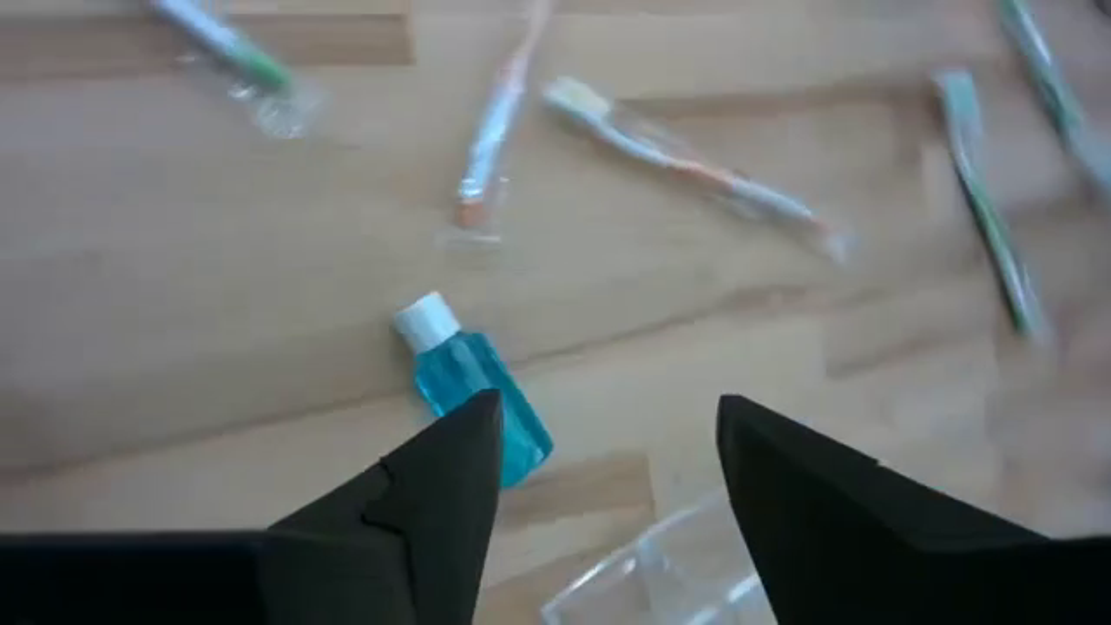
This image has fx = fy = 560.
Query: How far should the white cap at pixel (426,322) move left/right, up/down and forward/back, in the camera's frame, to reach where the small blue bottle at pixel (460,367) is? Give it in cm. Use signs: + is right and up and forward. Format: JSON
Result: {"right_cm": 1.5, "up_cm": -1.9, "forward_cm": 0.0}
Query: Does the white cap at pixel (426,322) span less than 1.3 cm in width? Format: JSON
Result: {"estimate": false}
